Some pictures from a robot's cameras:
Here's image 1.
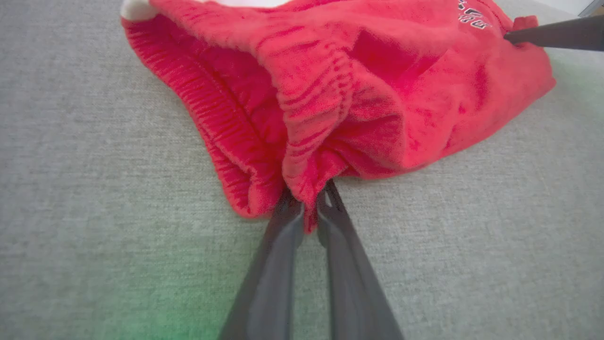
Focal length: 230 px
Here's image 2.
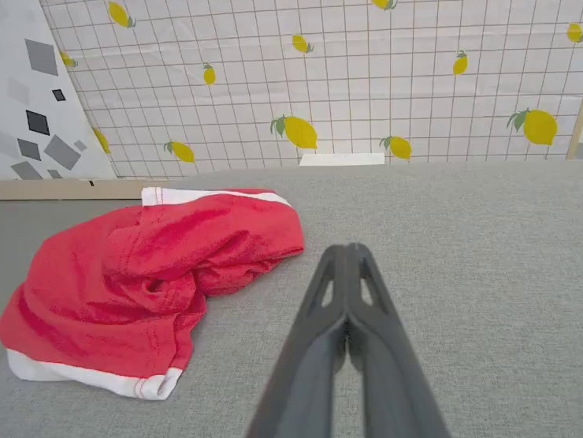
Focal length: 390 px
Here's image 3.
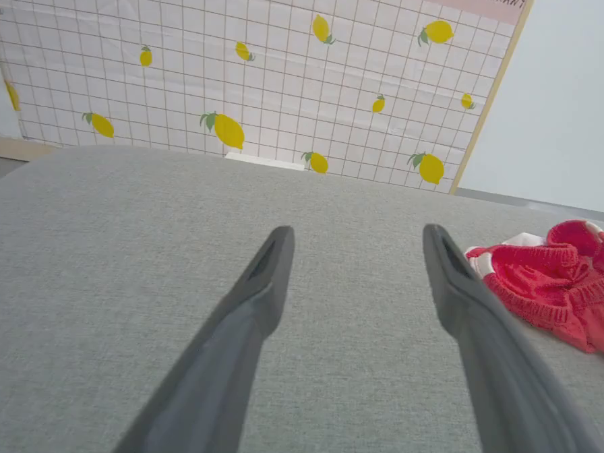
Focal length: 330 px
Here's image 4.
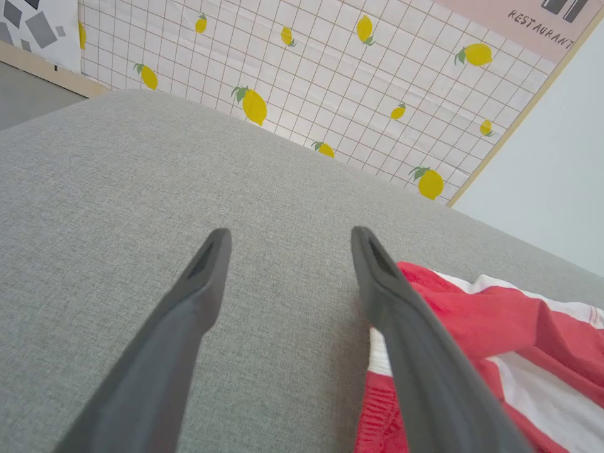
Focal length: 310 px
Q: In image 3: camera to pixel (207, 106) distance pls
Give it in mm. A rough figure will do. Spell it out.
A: Eight hundred eighty-two millimetres.
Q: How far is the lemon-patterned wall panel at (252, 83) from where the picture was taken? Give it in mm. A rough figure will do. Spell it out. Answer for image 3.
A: Eight hundred thirty-nine millimetres.
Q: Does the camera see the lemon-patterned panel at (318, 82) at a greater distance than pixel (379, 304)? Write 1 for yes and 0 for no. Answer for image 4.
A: 1
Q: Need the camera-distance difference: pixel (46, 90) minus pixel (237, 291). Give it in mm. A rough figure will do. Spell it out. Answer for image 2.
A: Seven hundred thirty-seven millimetres.
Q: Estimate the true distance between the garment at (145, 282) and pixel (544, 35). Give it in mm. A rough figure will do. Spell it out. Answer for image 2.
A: Eight hundred ninety-eight millimetres.
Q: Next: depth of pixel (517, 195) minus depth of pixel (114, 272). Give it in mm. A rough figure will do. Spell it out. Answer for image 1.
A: Forty millimetres.
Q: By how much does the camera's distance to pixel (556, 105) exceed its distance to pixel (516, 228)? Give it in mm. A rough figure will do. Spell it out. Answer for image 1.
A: Forty-four millimetres.
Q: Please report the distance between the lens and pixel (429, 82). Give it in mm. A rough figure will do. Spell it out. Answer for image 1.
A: One hundred twenty millimetres.
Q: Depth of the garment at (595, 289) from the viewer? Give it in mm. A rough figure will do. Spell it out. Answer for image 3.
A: Two hundred thirty-one millimetres.
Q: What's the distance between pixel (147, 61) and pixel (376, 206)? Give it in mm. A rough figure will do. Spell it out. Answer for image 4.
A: Eight hundred sixty-seven millimetres.
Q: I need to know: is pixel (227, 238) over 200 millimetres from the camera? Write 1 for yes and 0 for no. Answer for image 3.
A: 1
